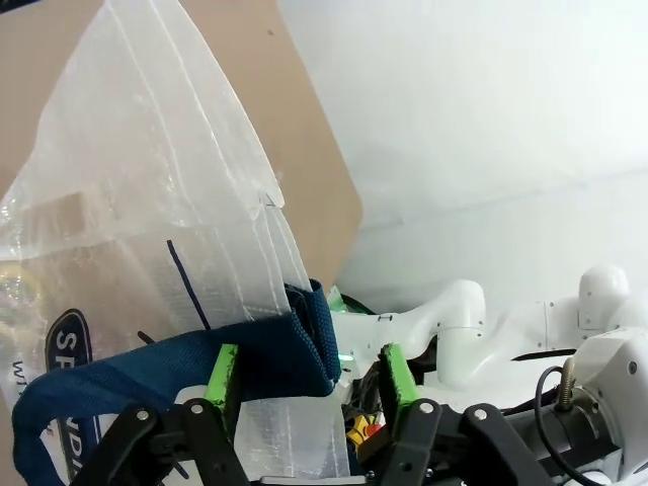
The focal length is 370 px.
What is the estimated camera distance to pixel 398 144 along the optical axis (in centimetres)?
110.1

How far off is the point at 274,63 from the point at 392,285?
114.7 centimetres

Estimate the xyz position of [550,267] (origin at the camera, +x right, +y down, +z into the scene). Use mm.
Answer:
(882, 64, 1192)

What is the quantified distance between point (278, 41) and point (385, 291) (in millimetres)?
1201

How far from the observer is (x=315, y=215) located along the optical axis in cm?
66.1

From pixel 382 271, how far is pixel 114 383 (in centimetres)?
141.3

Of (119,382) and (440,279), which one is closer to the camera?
(119,382)

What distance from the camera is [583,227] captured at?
1024 mm

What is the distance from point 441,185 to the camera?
114.9 cm

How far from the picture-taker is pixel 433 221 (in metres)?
1.259

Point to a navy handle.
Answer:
(252,356)

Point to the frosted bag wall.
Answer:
(153,201)

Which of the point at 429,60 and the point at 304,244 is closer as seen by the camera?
the point at 304,244

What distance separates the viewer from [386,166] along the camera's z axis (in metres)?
1.173

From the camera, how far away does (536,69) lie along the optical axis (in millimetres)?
764

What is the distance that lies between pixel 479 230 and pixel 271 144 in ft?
3.005

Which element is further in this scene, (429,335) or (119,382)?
(429,335)

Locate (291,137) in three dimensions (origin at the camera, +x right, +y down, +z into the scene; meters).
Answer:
(-0.045, -0.200, 0.625)

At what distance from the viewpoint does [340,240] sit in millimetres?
721

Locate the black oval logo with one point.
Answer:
(70, 354)
